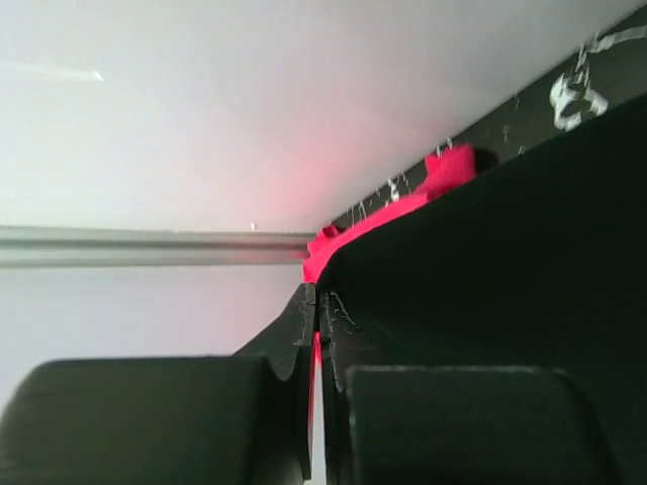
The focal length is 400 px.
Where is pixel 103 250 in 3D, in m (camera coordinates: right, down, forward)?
(-0.203, 0.004, 0.360)

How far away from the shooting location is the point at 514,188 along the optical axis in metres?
0.187

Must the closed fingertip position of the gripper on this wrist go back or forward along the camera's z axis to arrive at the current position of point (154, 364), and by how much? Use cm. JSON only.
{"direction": "back", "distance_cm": 11.4}

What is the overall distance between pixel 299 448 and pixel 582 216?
0.570 ft

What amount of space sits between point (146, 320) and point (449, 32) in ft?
1.136

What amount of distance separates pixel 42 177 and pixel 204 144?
0.108 m

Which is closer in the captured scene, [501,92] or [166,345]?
[501,92]

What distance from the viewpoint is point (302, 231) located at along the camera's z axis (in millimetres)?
463

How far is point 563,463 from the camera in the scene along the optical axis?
3.0cm

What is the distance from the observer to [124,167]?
26.0 cm

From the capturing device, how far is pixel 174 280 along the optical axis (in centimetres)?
40.1

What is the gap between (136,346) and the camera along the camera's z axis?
0.367 m

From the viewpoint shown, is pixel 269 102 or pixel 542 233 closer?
pixel 542 233

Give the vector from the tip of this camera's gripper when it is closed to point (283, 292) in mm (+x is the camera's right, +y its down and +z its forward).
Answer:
(-46, 34, 308)

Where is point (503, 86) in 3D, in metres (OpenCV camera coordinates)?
(0.112, -0.100, 0.244)

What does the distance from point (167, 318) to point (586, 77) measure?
0.382 m

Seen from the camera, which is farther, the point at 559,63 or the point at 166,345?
the point at 166,345

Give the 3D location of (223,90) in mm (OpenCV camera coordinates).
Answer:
(-53, -82, 206)

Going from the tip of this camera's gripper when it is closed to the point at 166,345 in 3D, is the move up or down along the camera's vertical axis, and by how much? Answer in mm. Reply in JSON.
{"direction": "down", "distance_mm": 76}

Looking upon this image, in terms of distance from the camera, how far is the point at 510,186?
0.188 meters

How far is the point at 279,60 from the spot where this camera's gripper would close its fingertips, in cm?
12.0

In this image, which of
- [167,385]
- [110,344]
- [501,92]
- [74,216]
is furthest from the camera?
[110,344]

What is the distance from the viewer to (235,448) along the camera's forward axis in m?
0.032

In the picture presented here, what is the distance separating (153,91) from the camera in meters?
0.197

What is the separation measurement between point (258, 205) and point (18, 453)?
0.341m

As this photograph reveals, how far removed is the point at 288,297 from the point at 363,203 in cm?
14.6

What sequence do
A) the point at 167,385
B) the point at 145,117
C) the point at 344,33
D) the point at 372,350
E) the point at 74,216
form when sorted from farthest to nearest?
the point at 74,216, the point at 145,117, the point at 344,33, the point at 372,350, the point at 167,385
